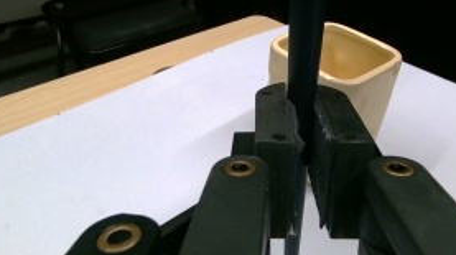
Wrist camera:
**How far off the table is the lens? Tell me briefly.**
It's 0.237m up.

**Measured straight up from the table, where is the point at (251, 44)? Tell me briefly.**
It's 0.000m up.

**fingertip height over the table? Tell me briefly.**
The drop is 0.168m.

